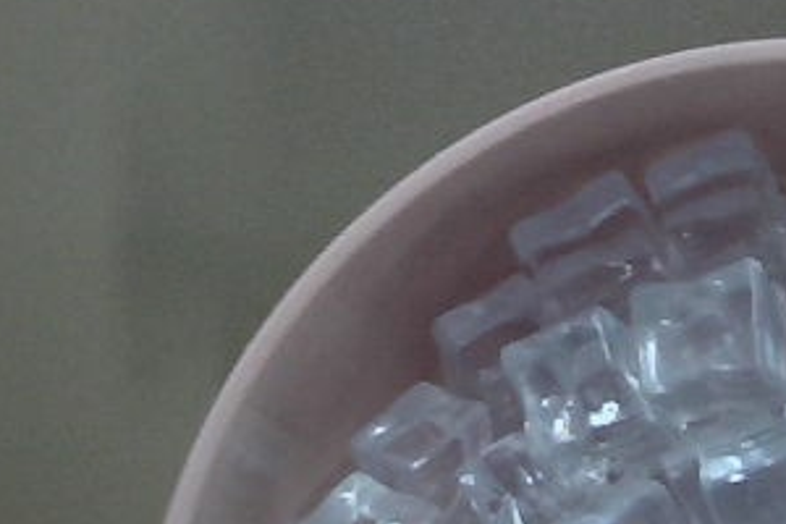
I'm wondering whether the ice at pixel [590, 247] is less wide than 1.4 in. Yes or no?
=> yes
Work out how far the ice at pixel [590, 247] is from the camera's viewpoint. Roughly is fine. Reply in plain English.
=> It's about 9 in away.
